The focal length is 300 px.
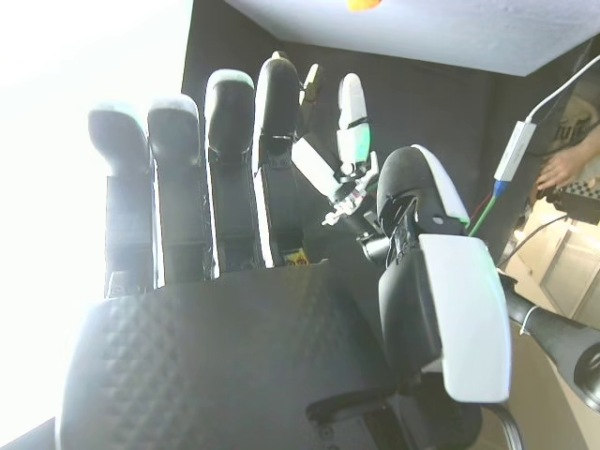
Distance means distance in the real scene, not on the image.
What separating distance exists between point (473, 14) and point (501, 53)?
145mm

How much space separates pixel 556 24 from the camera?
33.2cm

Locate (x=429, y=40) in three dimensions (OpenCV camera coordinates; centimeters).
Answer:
(21.4, -33.7, 48.4)

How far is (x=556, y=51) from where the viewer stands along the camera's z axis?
40.1cm

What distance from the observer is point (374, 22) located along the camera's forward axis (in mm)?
457

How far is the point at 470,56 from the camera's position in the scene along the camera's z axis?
1.682 ft

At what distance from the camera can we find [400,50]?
1.844 ft

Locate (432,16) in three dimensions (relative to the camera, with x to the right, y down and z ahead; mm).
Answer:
(180, -311, 394)

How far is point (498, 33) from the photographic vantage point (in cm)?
39.5

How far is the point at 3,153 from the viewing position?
33.0cm

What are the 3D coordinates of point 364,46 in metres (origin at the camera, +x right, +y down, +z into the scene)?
(0.125, -0.392, 0.587)

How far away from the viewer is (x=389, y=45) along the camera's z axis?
1.809ft

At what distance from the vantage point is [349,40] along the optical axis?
22.58 inches
